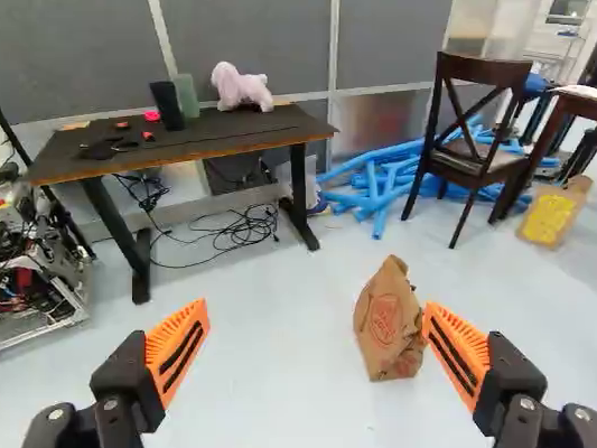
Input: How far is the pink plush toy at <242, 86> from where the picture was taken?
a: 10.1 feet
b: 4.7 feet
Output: b
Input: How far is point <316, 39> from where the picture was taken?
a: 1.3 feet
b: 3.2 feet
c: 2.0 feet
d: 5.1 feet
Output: d
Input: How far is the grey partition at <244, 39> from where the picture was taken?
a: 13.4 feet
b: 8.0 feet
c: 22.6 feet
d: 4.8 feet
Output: d
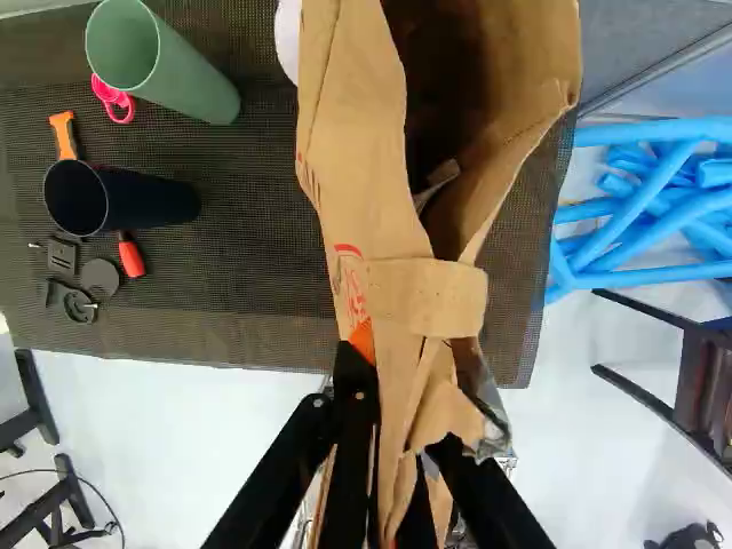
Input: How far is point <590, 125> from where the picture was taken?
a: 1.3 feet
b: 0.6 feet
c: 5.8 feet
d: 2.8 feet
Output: d
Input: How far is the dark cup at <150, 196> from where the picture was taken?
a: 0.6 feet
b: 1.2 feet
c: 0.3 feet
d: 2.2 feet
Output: b
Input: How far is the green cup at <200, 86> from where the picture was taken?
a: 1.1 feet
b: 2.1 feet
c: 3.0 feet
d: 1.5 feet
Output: a
